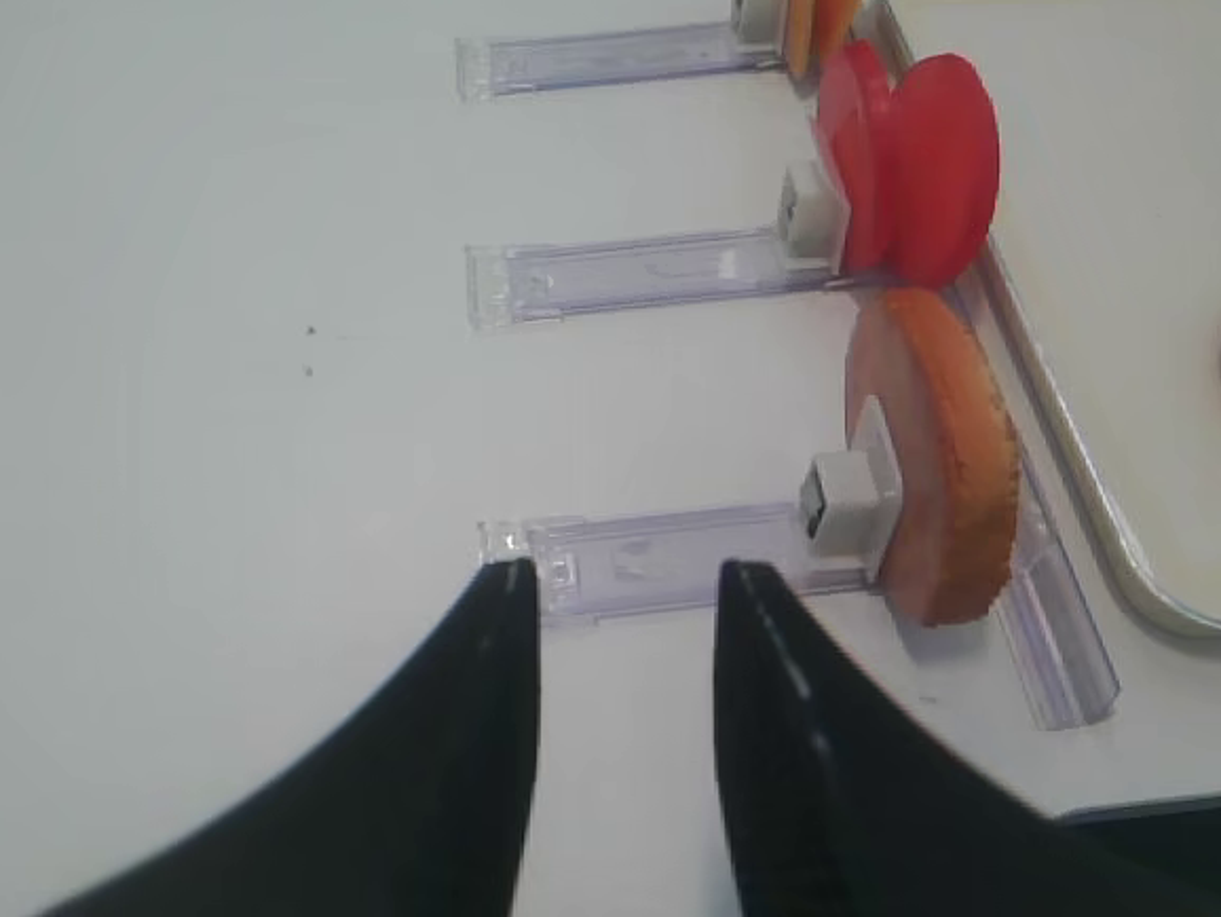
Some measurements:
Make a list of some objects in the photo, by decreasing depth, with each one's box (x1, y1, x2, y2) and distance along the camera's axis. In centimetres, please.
clear plastic rail: [456, 21, 782, 101], 50.1 cm
clear plastic rail: [467, 226, 879, 330], 41.9 cm
small white block: [777, 161, 849, 260], 39.3 cm
red toy tomato slice: [818, 42, 894, 275], 37.4 cm
red toy tomato slice: [889, 55, 999, 287], 35.9 cm
clear plastic rail: [482, 475, 1120, 731], 34.4 cm
small white block: [801, 397, 902, 583], 30.9 cm
brown round toy patty: [845, 289, 1020, 625], 25.9 cm

